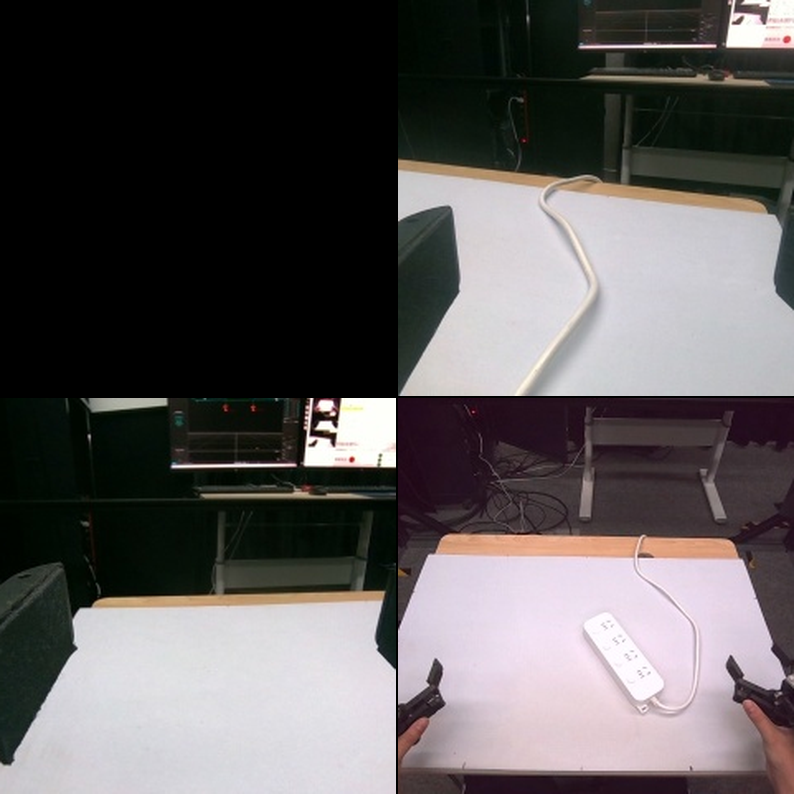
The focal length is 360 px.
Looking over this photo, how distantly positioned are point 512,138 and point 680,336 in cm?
205.8

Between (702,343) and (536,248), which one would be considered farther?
(536,248)

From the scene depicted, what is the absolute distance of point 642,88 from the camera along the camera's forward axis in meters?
1.164

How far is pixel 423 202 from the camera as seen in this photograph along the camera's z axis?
440 millimetres

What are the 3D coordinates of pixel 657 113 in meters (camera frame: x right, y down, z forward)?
(0.365, -0.506, 2.163)

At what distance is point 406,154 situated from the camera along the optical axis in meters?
1.536

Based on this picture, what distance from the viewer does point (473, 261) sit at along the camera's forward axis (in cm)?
32.1

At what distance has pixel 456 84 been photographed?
1288mm

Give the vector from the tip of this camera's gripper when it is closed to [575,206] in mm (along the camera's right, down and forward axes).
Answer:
(-28, 5, 327)

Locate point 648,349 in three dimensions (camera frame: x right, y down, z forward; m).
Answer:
(0.033, 0.097, 0.231)

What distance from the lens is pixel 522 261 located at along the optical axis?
0.324m

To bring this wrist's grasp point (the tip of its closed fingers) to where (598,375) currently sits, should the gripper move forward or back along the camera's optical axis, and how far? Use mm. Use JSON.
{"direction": "forward", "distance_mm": 97}

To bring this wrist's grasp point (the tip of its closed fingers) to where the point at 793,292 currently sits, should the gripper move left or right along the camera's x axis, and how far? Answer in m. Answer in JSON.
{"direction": "right", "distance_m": 0.045}

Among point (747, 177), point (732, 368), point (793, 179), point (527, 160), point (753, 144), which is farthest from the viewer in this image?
point (527, 160)

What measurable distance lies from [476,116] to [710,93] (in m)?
1.105

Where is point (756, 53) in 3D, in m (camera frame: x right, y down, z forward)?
(0.700, -0.631, 1.601)

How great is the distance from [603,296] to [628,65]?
5.495ft

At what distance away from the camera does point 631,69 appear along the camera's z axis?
5.125 ft

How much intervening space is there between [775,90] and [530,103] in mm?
1570

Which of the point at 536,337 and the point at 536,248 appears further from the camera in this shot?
the point at 536,248

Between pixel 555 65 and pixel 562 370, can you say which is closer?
pixel 562 370

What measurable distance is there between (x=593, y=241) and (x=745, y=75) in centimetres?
132.5

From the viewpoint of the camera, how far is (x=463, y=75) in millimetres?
1635

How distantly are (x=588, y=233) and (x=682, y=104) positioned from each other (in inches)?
74.95

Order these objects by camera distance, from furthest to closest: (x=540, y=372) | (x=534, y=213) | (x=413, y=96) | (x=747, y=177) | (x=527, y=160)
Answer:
1. (x=527, y=160)
2. (x=747, y=177)
3. (x=413, y=96)
4. (x=534, y=213)
5. (x=540, y=372)

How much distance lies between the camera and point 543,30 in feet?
6.962

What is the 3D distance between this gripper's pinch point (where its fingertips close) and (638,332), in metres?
0.159
